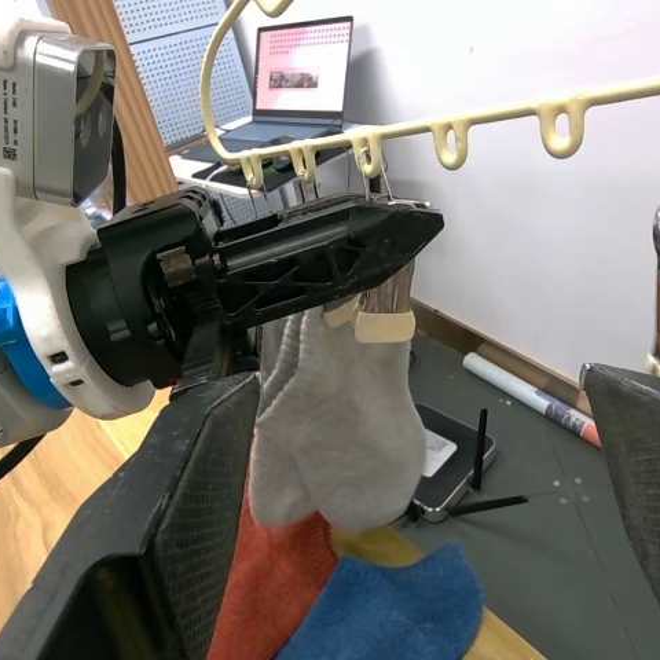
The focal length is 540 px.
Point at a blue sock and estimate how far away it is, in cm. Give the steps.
Location: (418, 611)
Edge pixels: (316, 602), (481, 602)
Size in pixels = 481 - 316 = 165 px
Physical size ~ 8.9 cm
Distance from the camera = focal length * physical size / size in pixels = 540 * 8.9 / 165 = 29.1 cm
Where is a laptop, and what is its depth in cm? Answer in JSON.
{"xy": [301, 58], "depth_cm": 120.1}
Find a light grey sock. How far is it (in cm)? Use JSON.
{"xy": [356, 480], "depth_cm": 25.7}
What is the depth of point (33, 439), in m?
0.191
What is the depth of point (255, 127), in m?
1.281
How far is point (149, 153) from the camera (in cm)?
44.3
